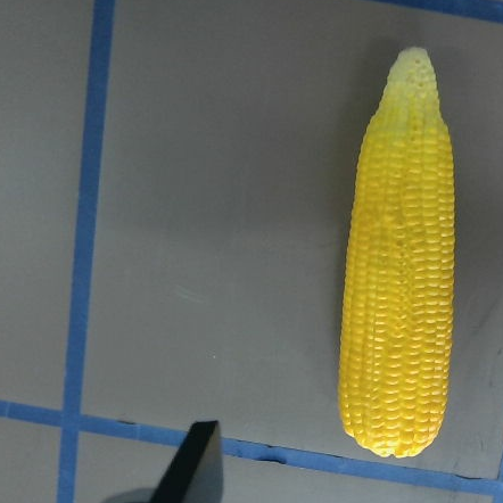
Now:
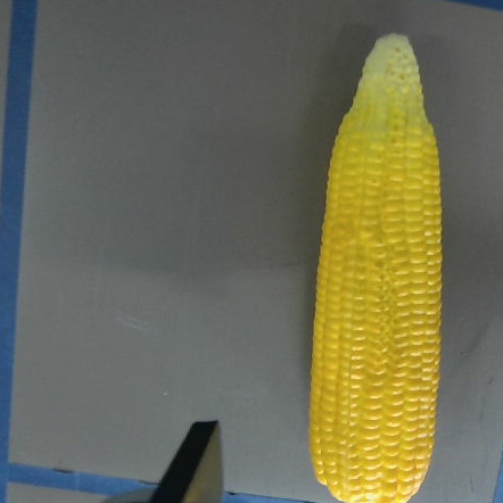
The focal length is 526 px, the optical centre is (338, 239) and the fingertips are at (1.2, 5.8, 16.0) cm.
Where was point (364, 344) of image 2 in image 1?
[386, 312]
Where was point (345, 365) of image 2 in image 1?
[370, 330]
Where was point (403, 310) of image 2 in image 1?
[420, 283]
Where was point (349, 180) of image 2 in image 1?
[375, 172]
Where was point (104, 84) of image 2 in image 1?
[168, 89]
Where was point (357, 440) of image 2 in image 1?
[380, 394]
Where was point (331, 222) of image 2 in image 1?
[359, 208]
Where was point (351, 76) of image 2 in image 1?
[377, 82]
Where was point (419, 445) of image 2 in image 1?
[433, 401]
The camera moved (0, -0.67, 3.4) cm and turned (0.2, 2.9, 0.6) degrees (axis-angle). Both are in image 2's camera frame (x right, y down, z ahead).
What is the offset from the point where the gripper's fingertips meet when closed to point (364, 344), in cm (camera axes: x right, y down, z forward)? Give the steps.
In image 1: (386, 312)
Lens distortion: small
With the camera's turn undone = (386, 312) rotated by (-0.2, -2.9, -0.6) degrees = (360, 313)
Parallax in y = 313 - 344 = -31 px
Pixels from centre = 313 - 239 = 74 px
Depth = (focal length * move down - pixels from centre * move ahead) / parallax = (526 * (-0.67) - 74 * 3.4) / (-31) = (-352.42 - 251.6) / (-31) = -604.02 / (-31) = 19.5 cm
Right of the camera = (x - centre x) * depth / focal length = (364 - 338) * 19.5 / 526 = 1.0 cm
Down from the camera = (y - centre y) * depth / focal length = (344 - 239) * 19.5 / 526 = 3.9 cm
From the fingertips = (right, down, depth) - fingertips = (1.0, 3.9, 19.5) - (1.2, 5.8, 16.0) = (-0.2, -1.9, 3.5) cm
Is that point where the fingertips would close? no
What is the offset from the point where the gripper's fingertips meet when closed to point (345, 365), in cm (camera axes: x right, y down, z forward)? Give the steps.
In image 1: (370, 330)
Lens distortion: small
With the camera's turn undone = (370, 330) rotated by (-0.2, -2.9, -0.6) degrees = (344, 332)
Parallax in y = 332 - 365 = -33 px
Pixels from centre = 332 - 239 = 93 px
Depth = (focal length * move down - pixels from centre * move ahead) / parallax = (526 * (-0.67) - 93 * 3.4) / (-33) = (-352.42 - 316.2) / (-33) = -668.62 / (-33) = 20.3 cm
Right of the camera = (x - centre x) * depth / focal length = (345 - 338) * 20.3 / 526 = 0.3 cm
Down from the camera = (y - centre y) * depth / focal length = (365 - 239) * 20.3 / 526 = 4.9 cm
From the fingertips = (right, down, depth) - fingertips = (0.3, 4.9, 20.3) - (1.2, 5.8, 16.0) = (-0.9, -0.9, 4.3) cm
Is that point where the fingertips would close? no
